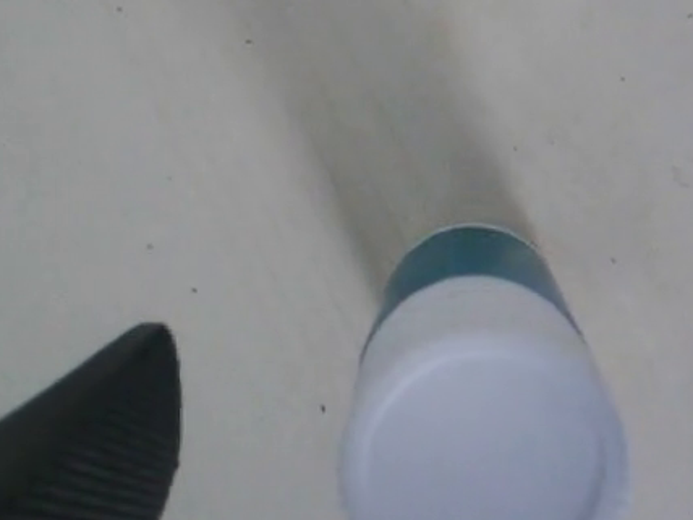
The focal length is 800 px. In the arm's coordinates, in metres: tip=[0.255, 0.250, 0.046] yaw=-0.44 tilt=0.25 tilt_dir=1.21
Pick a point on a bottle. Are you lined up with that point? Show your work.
Bottle: pixel (488, 449)
Where the gripper would land: (450, 380)
Error right in the picture ~ 0.004 m
Error up in the picture ~ 0.000 m
Picture right, in the arm's axes = (cos(yaw), sin(yaw)) = (cos(-0.44), sin(-0.44)) = (0.905, -0.426)
Picture up, in the arm's axes = (-sin(yaw), cos(yaw)) = (0.426, 0.905)
Move = error right * picture right + error up * picture up = 0.004 * (0.905, -0.426) + 0.000 * (0.426, 0.905) = (0.004, -0.002) m
Target = tip + move = (0.255, 0.250) + (0.004, -0.002) = (0.259, 0.248) m
Distance to move = sqrt(0.004**2 + (-0.002)**2) = 0.004 m
Lined up (within 0.02 m)? 0.004 < 0.02, so yes
